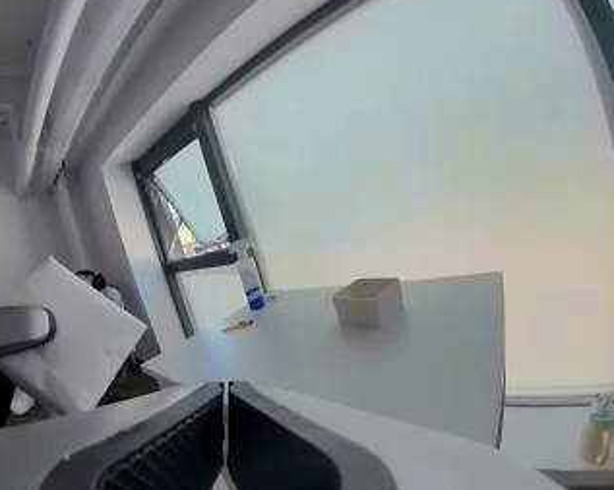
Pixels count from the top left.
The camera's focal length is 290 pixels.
Q: Can you see whether the surface at (198,347) or the surface at (277,82) is farther from the camera?
A: surface at (277,82)
Q: Distance of the surface at (398,167) from the lens, in meters? No need to be exact. Digits only.
A: 1.1
Q: So how far away from us is the surface at (57,229) in this picture, in meters? No need to be exact. Digits only.
A: 2.1
Q: camera to the surface at (281,194) distance pls
Answer in meters. No need to be exact. Digits only.
A: 1.4
Q: Please report the distance between the lens and the surface at (157,351). Answer in meters. No need to be exact. Digits only.
A: 2.0
